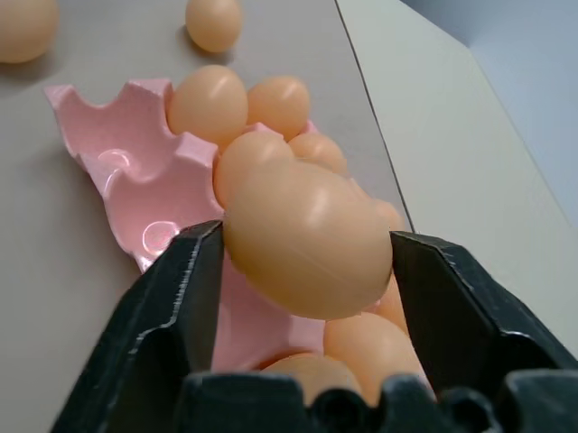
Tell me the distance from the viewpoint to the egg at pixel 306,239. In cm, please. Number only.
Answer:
8.5
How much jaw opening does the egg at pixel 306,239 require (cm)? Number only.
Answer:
4.8
